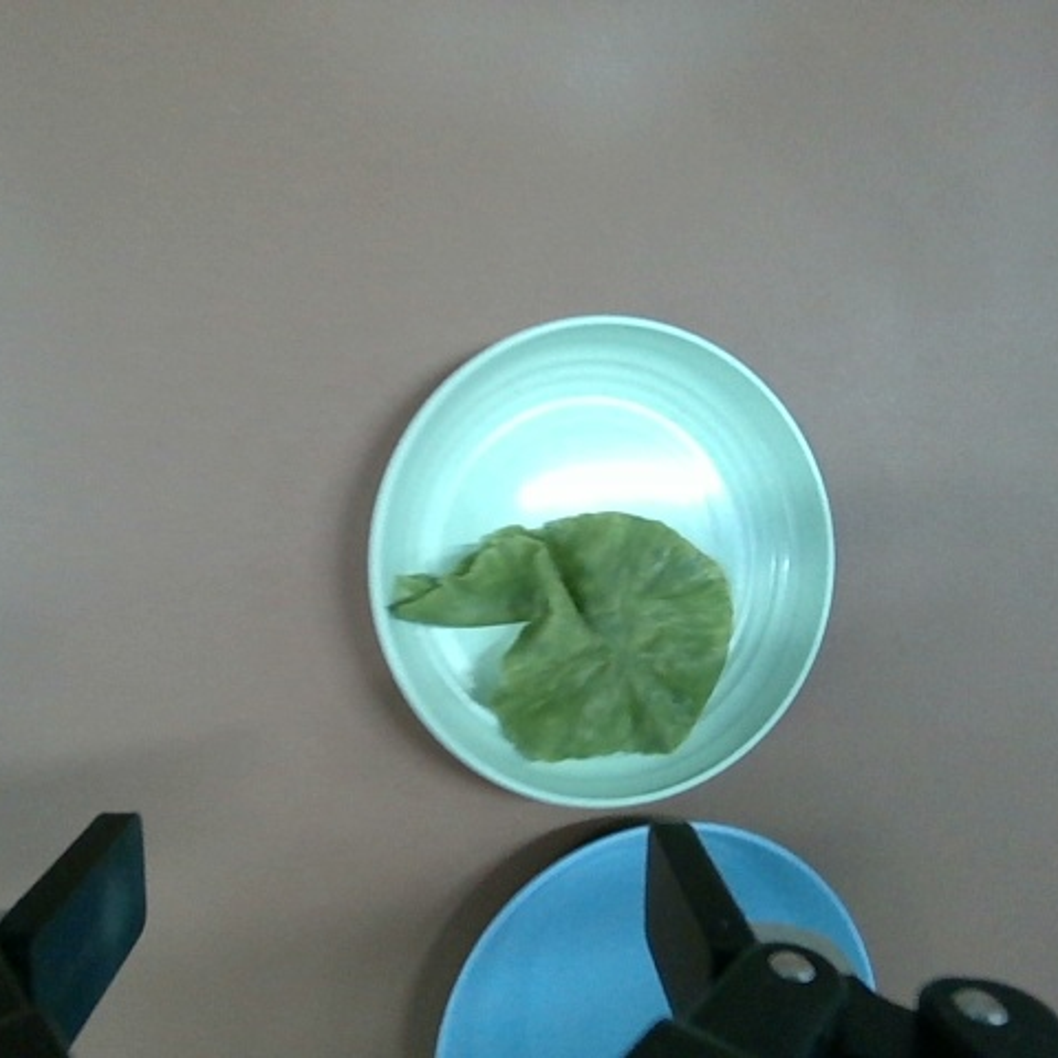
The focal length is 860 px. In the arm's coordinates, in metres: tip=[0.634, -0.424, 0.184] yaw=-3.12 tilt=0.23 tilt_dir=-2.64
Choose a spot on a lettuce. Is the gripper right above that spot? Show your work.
Lettuce: at (609, 629)
Where the gripper would land: (334, 699)
Gap right in the picture ≈ 0.113 m
Gap up in the picture ≈ 0.026 m
Picture right, in the arm's axes = (cos(yaw), sin(yaw)) = (cos(-3.12), sin(-3.12)) = (-1.000, -0.022)
Picture up, in the arm's axes = (-sin(yaw), cos(yaw)) = (0.022, -1.000)
Move = gap right × picture right + gap up × picture up = 0.113 × (-1.000, -0.022) + 0.026 × (0.022, -1.000) = (-0.112, -0.028) m
Goal = tip + move = (0.634, -0.424) + (-0.112, -0.028) = (0.522, -0.452) m
Length of the move = √((-0.112)² + (-0.028)²) = 0.115 m
Lined up (within 0.02 m)? 0.115 ≥ 0.02, so no
